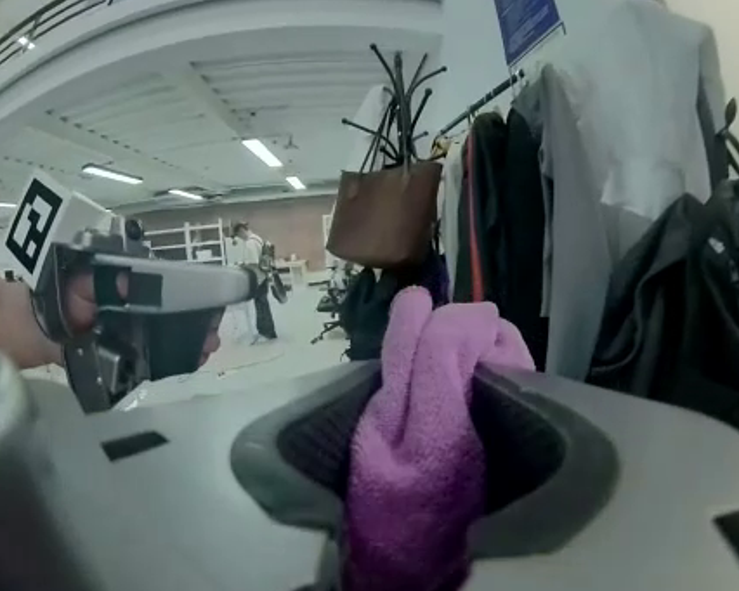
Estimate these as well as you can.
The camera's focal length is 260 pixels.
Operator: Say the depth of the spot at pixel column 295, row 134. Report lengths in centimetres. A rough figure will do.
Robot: about 314 centimetres
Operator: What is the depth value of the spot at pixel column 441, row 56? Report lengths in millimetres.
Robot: about 1141 millimetres
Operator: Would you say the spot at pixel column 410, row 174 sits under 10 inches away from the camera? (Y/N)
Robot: N
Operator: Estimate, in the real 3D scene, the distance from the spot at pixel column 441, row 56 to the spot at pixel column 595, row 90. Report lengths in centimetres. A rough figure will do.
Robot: about 139 centimetres
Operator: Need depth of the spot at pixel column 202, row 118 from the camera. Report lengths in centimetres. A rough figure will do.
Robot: about 239 centimetres
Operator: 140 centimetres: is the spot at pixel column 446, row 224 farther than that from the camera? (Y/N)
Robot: N
